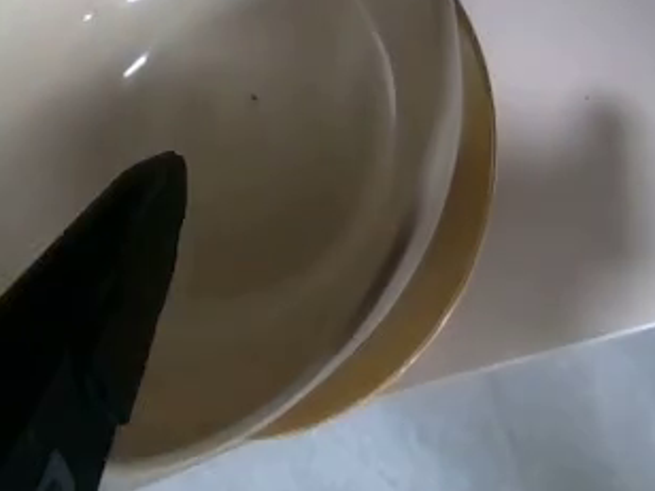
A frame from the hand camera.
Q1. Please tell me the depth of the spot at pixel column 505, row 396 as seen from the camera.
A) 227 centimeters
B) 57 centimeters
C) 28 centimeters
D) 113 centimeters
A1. B

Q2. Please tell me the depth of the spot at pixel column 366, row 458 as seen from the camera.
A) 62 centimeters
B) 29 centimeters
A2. A

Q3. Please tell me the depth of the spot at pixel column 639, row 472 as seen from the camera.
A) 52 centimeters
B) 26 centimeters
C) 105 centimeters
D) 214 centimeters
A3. A

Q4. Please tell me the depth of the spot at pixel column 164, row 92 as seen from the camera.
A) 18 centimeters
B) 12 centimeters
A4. A

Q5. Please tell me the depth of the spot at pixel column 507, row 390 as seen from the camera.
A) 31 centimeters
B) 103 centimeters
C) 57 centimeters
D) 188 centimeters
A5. C

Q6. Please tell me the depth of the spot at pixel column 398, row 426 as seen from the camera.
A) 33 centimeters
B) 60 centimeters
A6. B

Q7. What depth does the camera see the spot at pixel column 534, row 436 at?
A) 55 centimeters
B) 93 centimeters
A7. A

